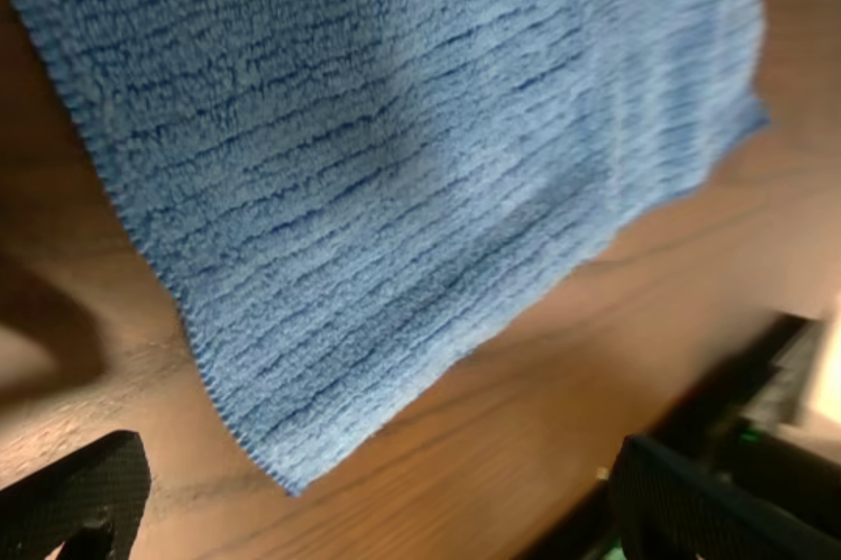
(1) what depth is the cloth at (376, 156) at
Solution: 135mm
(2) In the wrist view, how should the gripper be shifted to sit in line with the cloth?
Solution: 1mm right, 42mm up
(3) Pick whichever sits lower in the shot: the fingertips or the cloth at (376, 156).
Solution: the fingertips
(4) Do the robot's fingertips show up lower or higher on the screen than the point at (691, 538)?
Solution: higher
